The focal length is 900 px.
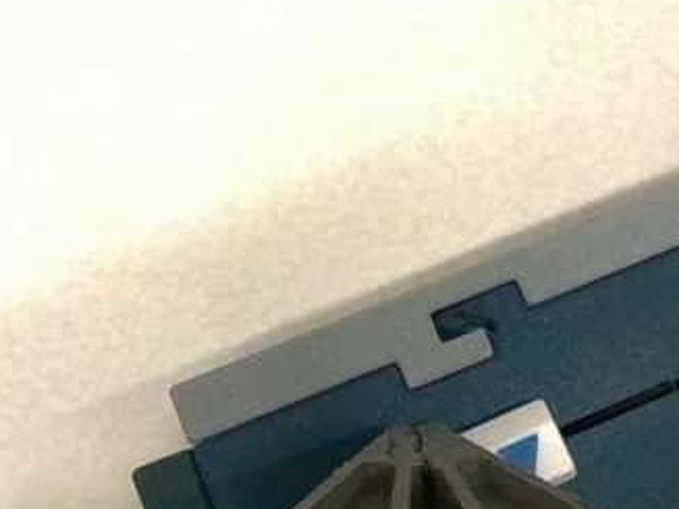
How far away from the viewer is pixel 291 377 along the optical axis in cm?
14.9

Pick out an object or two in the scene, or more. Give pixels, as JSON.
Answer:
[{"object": "top slider", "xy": [518, 445]}]

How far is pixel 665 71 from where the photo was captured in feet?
0.845

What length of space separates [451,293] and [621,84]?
5.14 inches

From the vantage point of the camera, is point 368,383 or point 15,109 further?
point 15,109

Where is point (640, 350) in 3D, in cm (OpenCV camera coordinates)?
(5.2, 1.7, 15.4)

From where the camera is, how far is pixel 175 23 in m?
0.250

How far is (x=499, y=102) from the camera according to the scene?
25.2 centimetres

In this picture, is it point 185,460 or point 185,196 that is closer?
point 185,460

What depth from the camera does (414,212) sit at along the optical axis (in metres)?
0.245

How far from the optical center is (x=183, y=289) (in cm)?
23.7

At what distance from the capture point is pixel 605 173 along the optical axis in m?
0.251

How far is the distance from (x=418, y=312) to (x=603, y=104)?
0.424 feet

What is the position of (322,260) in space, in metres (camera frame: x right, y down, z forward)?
(-0.004, 0.002, 0.241)

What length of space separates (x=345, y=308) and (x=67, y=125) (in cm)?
8.9

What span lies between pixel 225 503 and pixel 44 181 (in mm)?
127

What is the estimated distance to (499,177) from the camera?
248 millimetres
